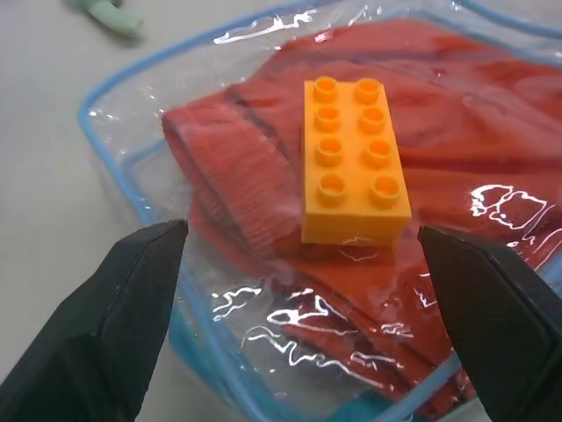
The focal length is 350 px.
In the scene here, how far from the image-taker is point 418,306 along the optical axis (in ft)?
0.332

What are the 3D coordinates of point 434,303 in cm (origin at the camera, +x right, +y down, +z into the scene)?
(4.5, 2.7, 10.1)

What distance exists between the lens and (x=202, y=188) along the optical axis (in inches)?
5.37

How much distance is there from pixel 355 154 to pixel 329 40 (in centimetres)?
10.1

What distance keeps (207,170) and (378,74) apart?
3.64 inches

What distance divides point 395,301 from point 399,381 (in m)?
0.022

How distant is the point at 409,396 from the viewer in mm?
89

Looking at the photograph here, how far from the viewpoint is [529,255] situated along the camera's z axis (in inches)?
4.24

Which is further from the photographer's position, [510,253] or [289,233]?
[289,233]

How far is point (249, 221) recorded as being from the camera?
0.122 m

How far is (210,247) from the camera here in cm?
13.0

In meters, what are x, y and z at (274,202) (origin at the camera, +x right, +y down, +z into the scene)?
(-0.002, -0.003, 0.122)

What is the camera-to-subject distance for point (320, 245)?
0.381 ft

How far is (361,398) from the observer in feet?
0.335

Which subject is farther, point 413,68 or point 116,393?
point 413,68

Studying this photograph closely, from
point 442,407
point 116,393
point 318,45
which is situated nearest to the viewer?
point 116,393

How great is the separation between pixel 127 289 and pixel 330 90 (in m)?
0.098

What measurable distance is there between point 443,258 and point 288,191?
2.26 inches

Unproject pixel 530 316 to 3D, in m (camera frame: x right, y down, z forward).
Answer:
(0.044, 0.018, 0.060)

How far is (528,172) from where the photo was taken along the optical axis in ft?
0.394

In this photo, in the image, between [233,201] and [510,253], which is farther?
[233,201]

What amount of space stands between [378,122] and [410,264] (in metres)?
0.047

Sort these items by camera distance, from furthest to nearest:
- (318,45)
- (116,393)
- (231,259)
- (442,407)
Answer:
(318,45), (231,259), (442,407), (116,393)
